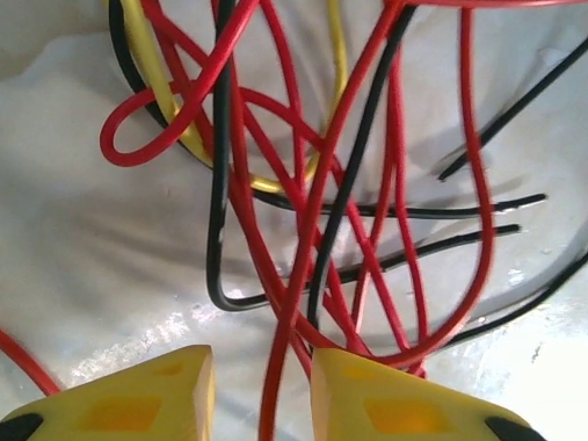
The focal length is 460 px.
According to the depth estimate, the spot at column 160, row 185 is 112 mm from the camera.
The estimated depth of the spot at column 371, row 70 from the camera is 128 mm.
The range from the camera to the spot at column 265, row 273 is 97 mm.
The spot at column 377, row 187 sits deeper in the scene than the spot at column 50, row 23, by 45 mm.
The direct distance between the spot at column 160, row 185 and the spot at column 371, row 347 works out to 87 mm.
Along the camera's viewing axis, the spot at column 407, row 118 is 138 mm out.
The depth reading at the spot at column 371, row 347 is 153 mm.
